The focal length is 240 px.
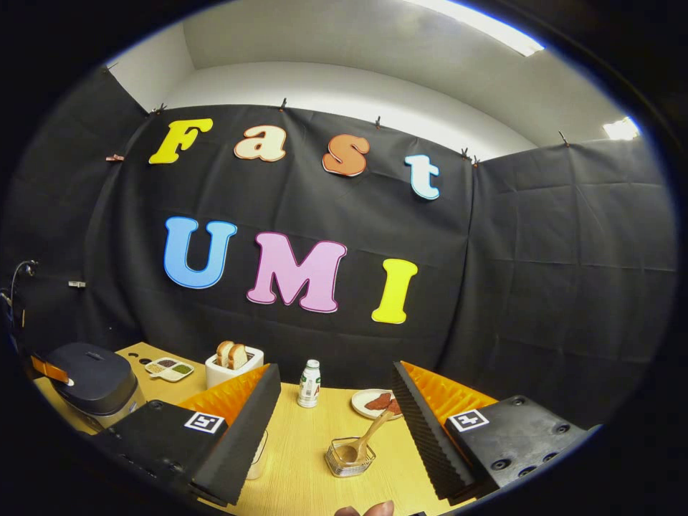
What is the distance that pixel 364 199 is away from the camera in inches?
38.90

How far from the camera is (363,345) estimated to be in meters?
0.917

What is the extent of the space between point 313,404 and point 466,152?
5.974 ft

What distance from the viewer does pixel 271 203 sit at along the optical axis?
0.891m

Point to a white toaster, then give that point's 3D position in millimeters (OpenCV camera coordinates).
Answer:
(217, 375), at (-340, 358, 479)

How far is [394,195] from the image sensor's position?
3.363ft

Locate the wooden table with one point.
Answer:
(299, 473)

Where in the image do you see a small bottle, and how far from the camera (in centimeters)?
[309,383], 58.5 centimeters

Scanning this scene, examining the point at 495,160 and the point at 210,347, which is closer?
the point at 210,347

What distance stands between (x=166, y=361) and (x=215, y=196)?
0.787 m

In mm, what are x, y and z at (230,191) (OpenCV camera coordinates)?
(-473, -319, 851)

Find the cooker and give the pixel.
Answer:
(91, 383)

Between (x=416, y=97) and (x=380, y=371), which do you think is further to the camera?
(x=416, y=97)

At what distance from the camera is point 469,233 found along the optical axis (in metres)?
1.124

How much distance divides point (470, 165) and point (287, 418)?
5.483ft

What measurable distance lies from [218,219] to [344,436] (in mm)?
971

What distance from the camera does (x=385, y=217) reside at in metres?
1.000

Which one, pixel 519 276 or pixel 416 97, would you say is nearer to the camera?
pixel 519 276

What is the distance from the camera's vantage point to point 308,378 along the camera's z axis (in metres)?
0.589

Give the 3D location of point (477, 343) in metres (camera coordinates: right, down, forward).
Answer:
(0.637, 0.453, 0.891)

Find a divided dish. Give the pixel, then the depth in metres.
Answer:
[168,368], 0.550 metres

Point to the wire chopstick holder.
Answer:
(350,459)

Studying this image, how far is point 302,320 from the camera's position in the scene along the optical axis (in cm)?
87.5
